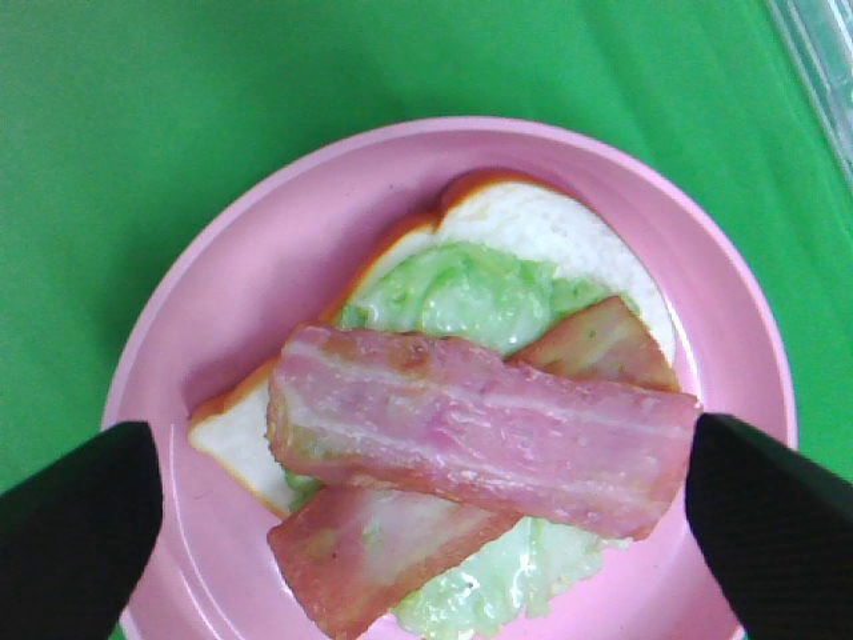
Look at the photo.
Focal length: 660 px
Centering the claw on the plate located at x=276, y=254 means moving it 42 mm to the left and 13 mm up.
The fingertips would draw even with the plate located at x=276, y=254 after a forward move of 85 mm.
